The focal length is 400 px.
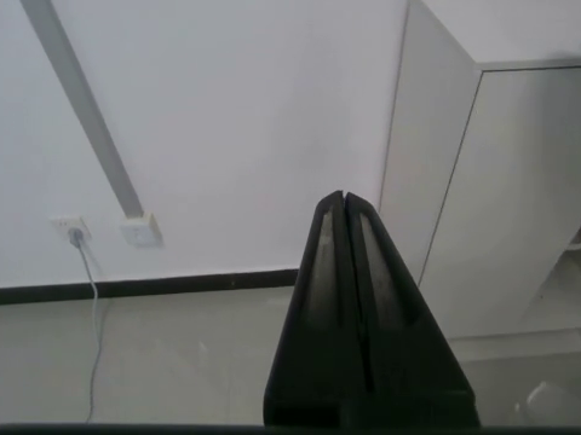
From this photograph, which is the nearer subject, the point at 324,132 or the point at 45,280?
the point at 324,132

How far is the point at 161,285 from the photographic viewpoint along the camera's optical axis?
3.638 ft

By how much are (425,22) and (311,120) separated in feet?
0.914

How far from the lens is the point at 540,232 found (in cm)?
61.7

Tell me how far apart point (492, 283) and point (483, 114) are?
1.285 ft

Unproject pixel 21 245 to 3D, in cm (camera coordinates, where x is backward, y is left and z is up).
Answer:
(-99.0, 64.2, -6.8)

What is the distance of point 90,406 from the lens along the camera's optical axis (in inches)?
37.93

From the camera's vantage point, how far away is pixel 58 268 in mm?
1057

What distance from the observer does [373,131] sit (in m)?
0.792

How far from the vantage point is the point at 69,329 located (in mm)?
1089

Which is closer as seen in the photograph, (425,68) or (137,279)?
(425,68)

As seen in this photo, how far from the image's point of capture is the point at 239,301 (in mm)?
1108

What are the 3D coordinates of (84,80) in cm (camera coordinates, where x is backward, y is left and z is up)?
(-70.7, 35.2, 23.5)

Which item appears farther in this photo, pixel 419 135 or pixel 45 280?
pixel 45 280

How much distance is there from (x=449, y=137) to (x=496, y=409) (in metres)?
0.737

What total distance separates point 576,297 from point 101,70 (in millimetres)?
1126

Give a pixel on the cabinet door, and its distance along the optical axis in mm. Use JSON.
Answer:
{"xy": [544, 207], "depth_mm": 573}

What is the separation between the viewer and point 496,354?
38.51 inches
